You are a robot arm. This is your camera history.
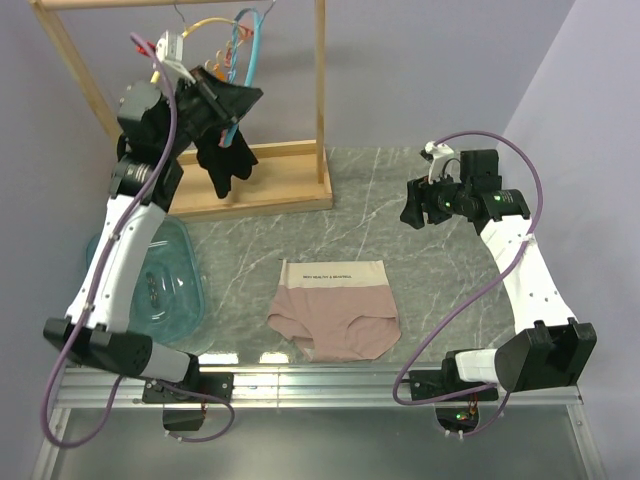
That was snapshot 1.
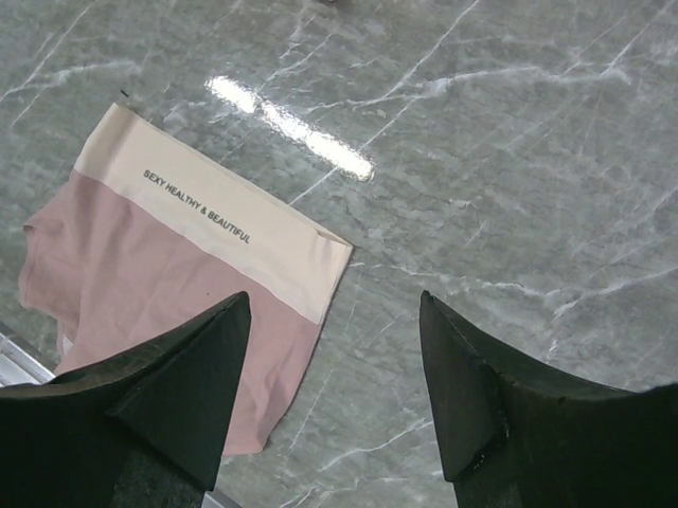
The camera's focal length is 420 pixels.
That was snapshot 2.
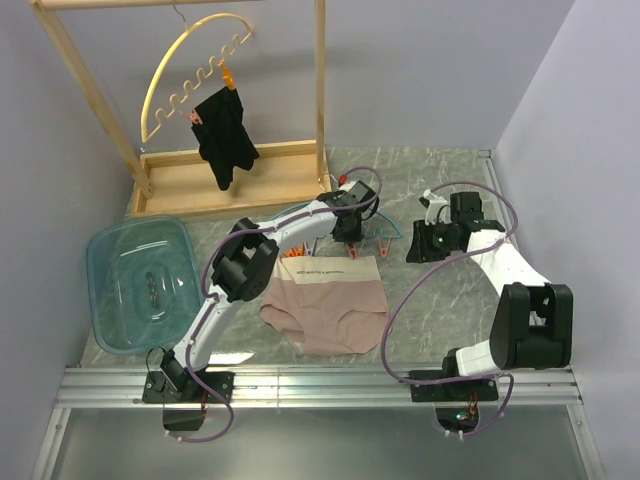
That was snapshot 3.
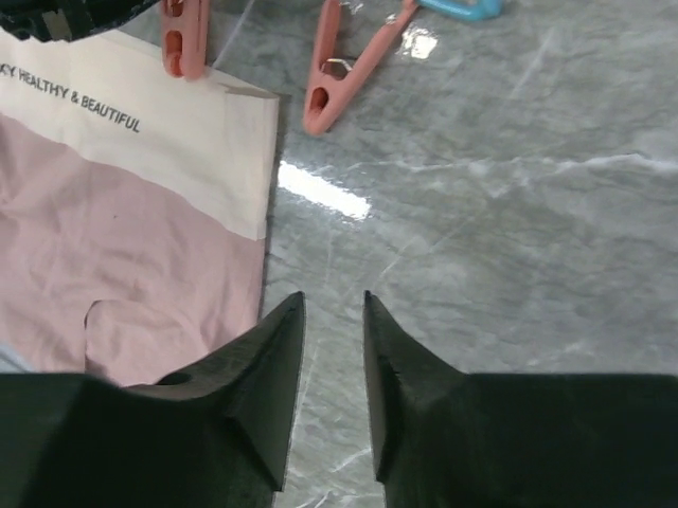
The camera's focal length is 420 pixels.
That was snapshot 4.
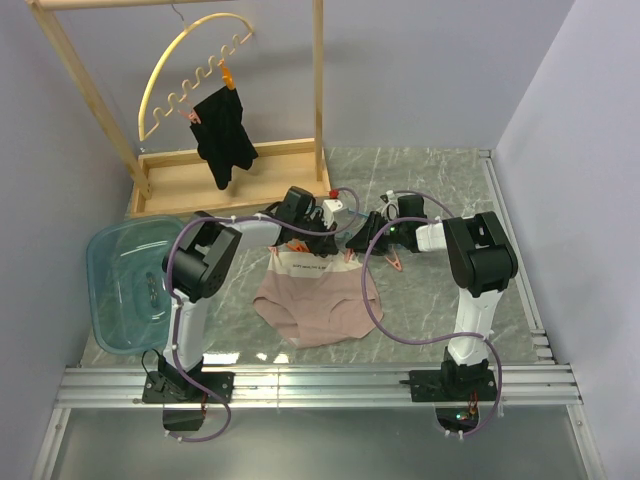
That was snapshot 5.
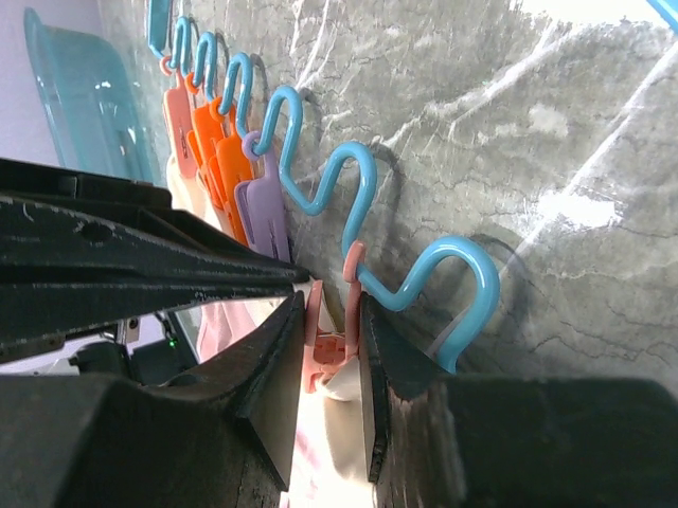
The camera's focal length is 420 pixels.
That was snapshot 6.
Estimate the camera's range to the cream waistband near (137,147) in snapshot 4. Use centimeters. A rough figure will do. It's about 25 cm away.
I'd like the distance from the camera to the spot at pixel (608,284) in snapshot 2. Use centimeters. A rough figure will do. Maybe 34 cm.
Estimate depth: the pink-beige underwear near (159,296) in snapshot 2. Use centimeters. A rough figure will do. I'd say 41 cm.
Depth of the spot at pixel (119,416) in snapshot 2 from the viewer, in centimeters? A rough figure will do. About 7 cm.
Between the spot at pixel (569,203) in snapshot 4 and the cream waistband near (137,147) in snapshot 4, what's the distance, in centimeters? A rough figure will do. That's roughly 24 cm.
